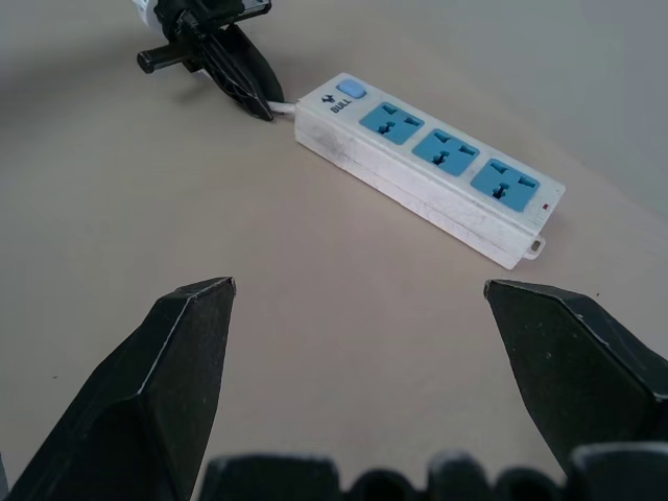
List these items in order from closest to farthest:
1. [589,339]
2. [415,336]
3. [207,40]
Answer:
[589,339], [415,336], [207,40]

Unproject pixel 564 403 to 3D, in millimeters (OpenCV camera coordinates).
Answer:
(42, 27, 73)

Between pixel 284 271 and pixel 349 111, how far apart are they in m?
0.122

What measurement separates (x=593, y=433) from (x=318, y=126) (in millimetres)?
253

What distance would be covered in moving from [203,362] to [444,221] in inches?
8.66

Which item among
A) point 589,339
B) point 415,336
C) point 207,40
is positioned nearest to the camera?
point 589,339

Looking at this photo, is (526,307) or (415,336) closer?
(526,307)

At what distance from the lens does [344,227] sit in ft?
0.892

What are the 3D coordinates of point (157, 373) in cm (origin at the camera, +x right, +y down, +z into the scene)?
(-2.6, 1.8, 6.1)

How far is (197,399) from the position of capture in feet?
0.246

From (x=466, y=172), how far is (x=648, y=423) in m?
0.218

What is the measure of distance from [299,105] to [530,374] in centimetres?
24.5

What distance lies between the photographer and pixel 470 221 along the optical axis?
0.845 feet

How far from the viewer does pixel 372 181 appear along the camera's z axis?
0.288 metres

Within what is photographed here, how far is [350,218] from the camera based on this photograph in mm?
277

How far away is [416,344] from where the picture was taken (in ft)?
0.751

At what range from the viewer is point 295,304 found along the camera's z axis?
0.233 m

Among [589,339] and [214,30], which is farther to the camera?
[214,30]

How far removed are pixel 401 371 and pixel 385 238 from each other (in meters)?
0.089

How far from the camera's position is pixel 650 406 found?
0.186 feet

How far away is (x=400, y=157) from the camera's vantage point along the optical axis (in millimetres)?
261

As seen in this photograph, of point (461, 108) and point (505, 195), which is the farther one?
point (461, 108)

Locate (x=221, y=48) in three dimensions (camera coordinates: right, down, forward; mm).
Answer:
(-78, -148, 299)
